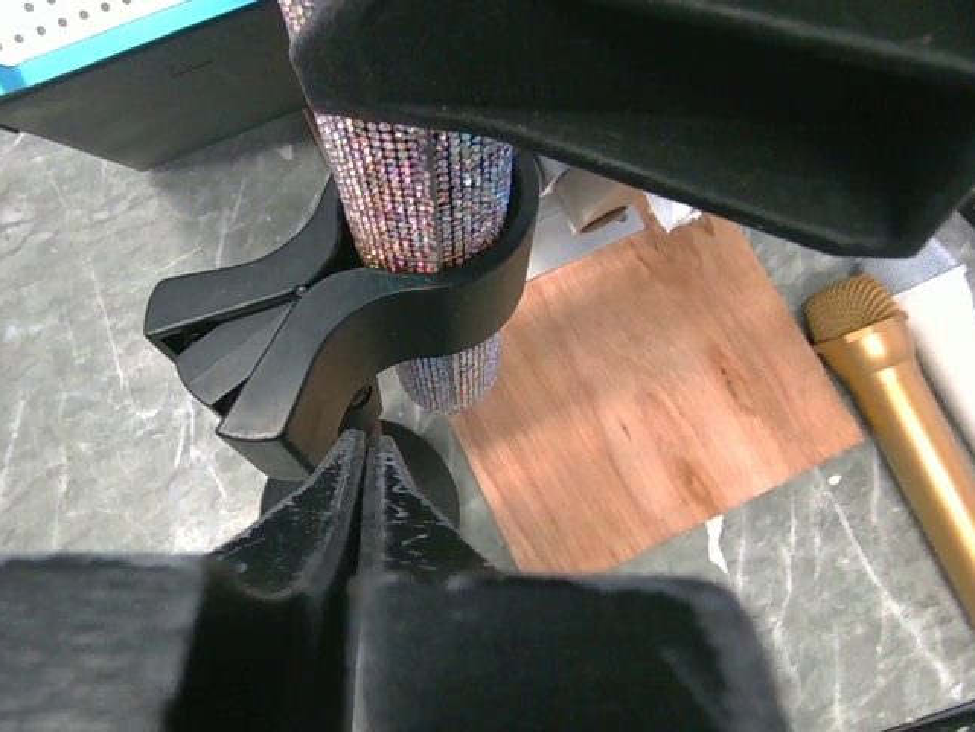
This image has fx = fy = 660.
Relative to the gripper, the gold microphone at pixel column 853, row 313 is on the right.
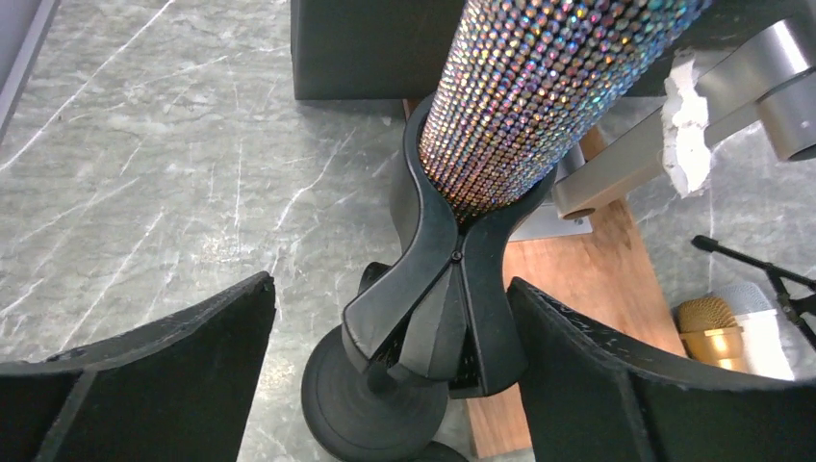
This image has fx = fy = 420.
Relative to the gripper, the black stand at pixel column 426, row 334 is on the right.
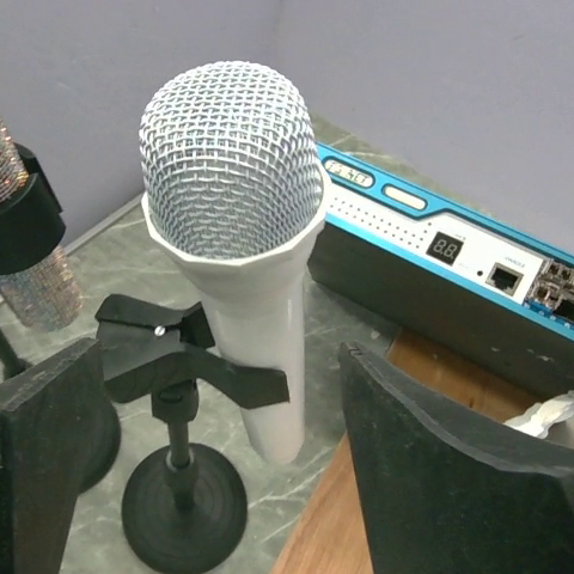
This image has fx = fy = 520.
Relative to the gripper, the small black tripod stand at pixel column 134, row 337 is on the left.
